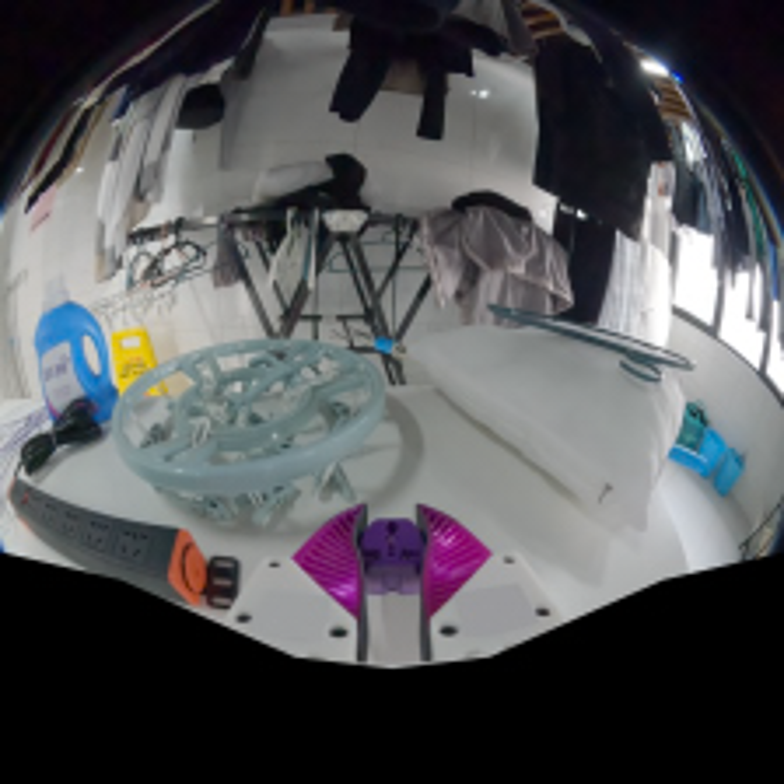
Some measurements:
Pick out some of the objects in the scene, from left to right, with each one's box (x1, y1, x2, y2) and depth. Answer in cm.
- clothes hanger: [140, 224, 206, 287]; 81.1 cm
- blue plastic object: [374, 336, 396, 357]; 63.2 cm
- white pillow: [410, 326, 686, 528]; 21.9 cm
- round clothespin drying hanger: [490, 304, 696, 385]; 26.8 cm
- black pants: [553, 206, 616, 326]; 96.7 cm

